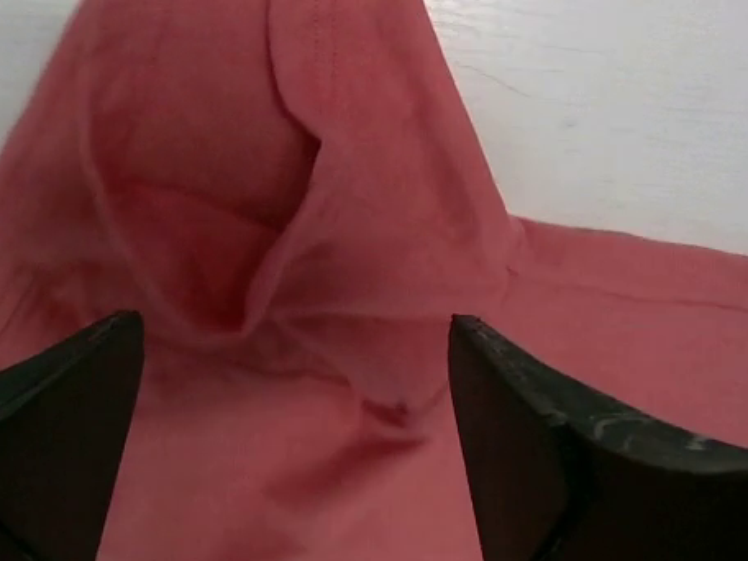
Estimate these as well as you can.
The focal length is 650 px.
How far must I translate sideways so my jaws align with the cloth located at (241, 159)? left: 0.7 in
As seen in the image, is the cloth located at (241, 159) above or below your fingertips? above
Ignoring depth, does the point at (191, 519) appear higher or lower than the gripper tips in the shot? lower
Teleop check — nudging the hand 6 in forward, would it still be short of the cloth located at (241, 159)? no
